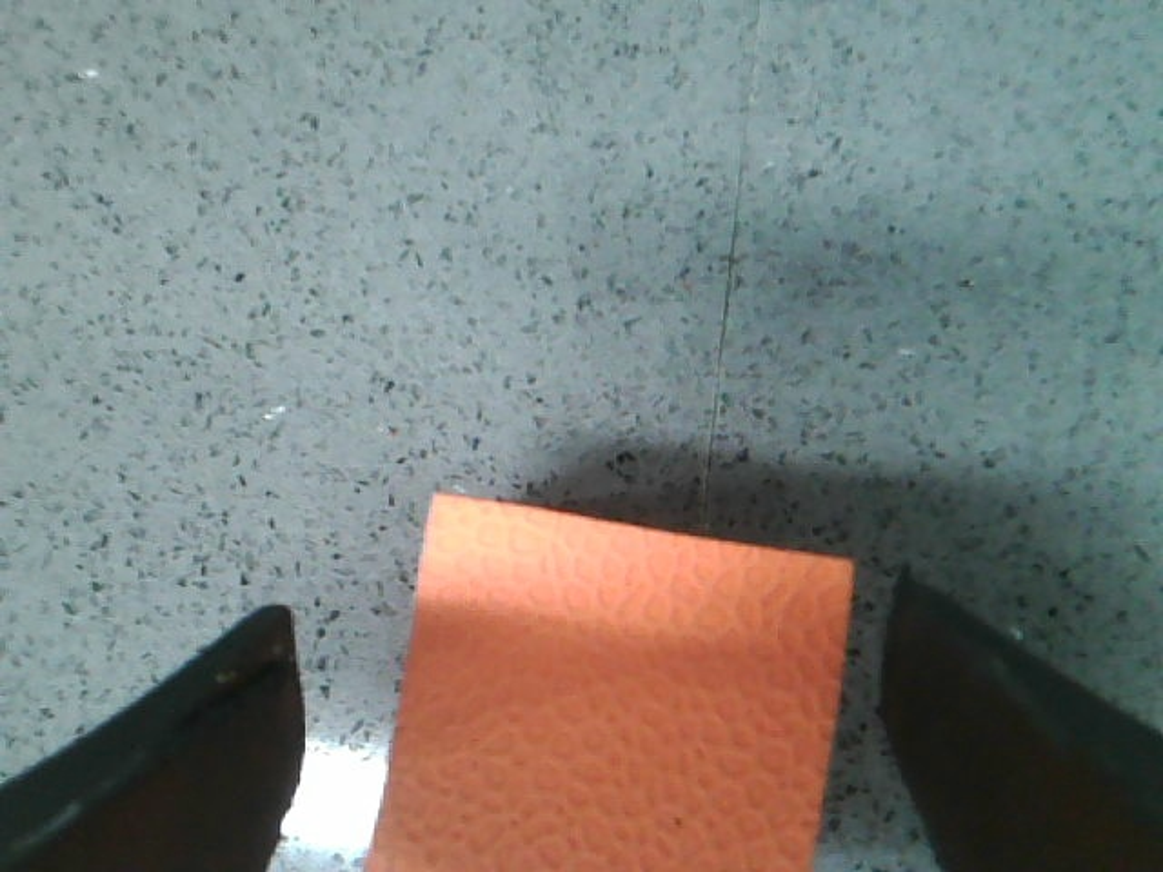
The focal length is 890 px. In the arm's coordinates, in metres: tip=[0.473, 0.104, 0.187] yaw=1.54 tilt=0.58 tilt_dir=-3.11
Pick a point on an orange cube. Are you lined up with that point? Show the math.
Orange cube: pixel (618, 698)
Where the gripper would land: (600, 658)
Gap right in the picture ≈ 0.002 m
Gap up in the picture ≈ -0.006 m
Picture right, in the arm's axes = (cos(yaw), sin(yaw)) = (cos(1.54), sin(1.54)) = (0.031, 1.000)
Picture up, in the arm's axes = (-sin(yaw), cos(yaw)) = (-1.000, 0.031)
Move = gap right · picture right + gap up · picture up = 0.002 · (0.031, 1.000) + (-0.006) · (-1.000, 0.031) = (0.006, 0.002) m
New position = tip + move = (0.473, 0.104) + (0.006, 0.002) = (0.479, 0.106) m
Distance to move = √(0.006² + 0.002²) = 0.006 m
Lined up (within 0.02 m)? 0.006 < 0.02, so yes
